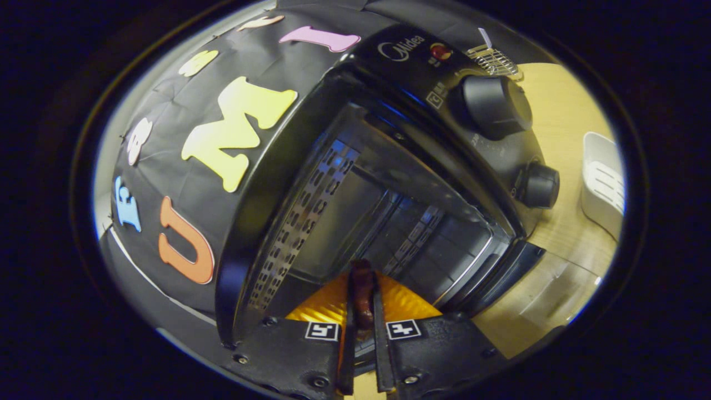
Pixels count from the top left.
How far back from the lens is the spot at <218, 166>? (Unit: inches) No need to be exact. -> I'd say 15 inches.
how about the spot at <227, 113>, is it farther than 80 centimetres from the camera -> No
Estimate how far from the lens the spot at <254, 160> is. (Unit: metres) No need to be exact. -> Approximately 0.40 metres.
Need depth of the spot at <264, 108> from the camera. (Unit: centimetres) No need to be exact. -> Maybe 38 centimetres.
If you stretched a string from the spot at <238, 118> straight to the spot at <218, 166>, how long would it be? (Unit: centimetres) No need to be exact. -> It's about 17 centimetres.
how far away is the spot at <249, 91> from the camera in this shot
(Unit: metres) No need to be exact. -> It's roughly 0.36 metres from the lens.
